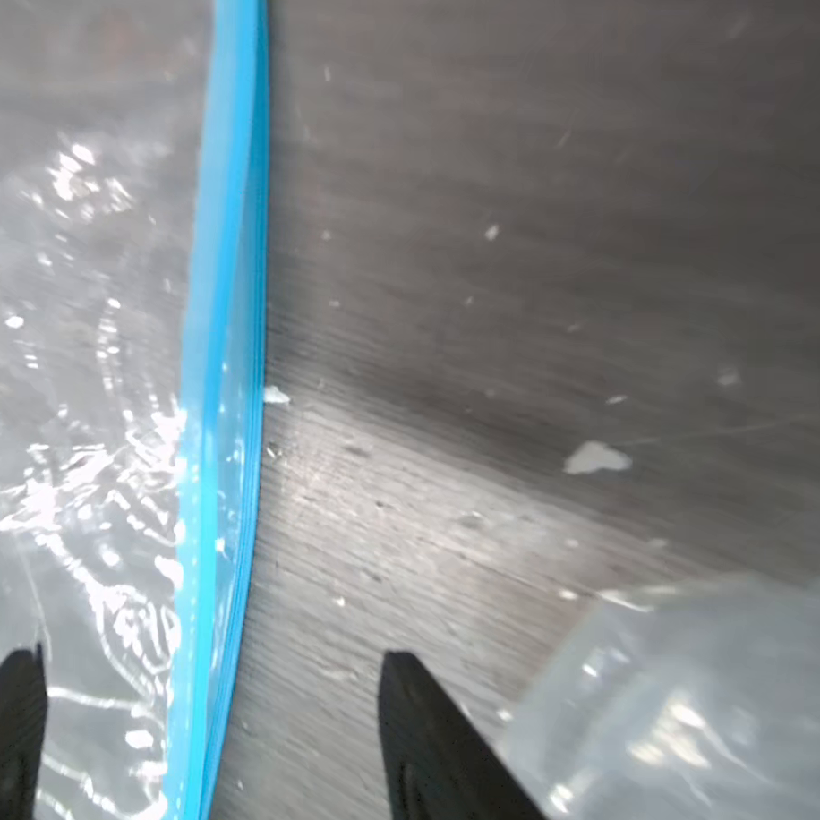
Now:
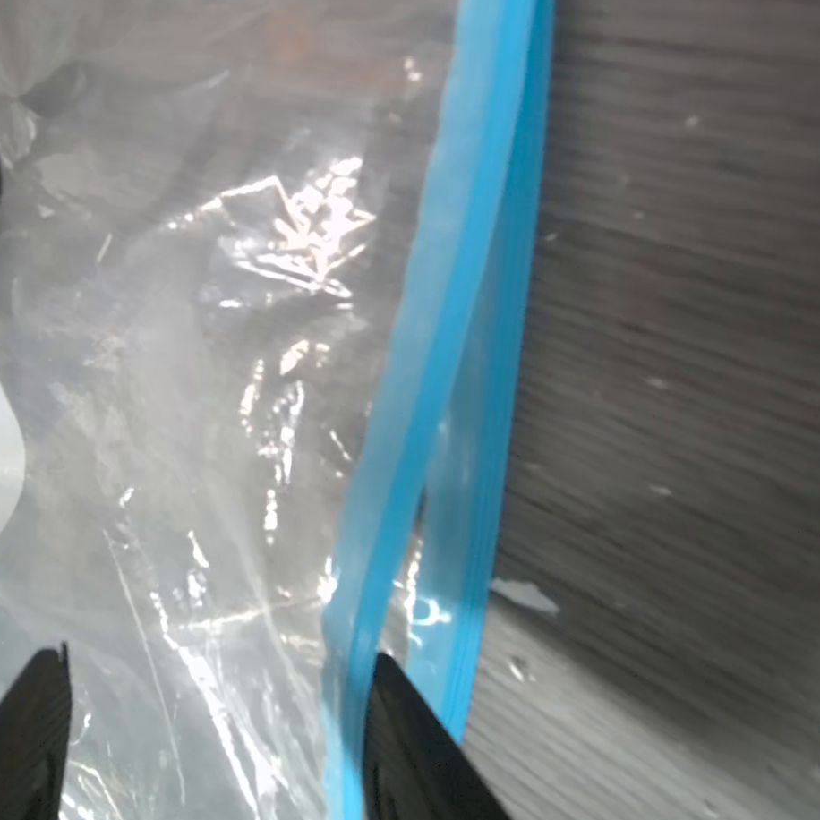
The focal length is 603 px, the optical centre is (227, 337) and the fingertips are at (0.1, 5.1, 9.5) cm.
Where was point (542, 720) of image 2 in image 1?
[291, 481]
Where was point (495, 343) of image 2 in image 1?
[252, 226]
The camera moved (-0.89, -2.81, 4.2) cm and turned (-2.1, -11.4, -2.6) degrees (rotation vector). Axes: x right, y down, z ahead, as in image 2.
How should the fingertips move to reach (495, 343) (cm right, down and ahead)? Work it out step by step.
Same point in image 1: (252, 226)
Lens distortion: small, but non-square pixels can throw off triangulation
Estimated depth ~ 9.8 cm
Right of the camera = (x - centre x) * depth / focal length = (495 - 227) * 9.8 / 603 = 4.4 cm
Down from the camera = (y - centre y) * depth / focal length = (343 - 337) * 9.8 / 603 = 0.1 cm
Offset = (right, down, depth) - fingertips = (4.4, 0.1, 9.8) - (0.1, 5.1, 9.5) = (4.3, -5.0, 0.3) cm
Between the fingers? no
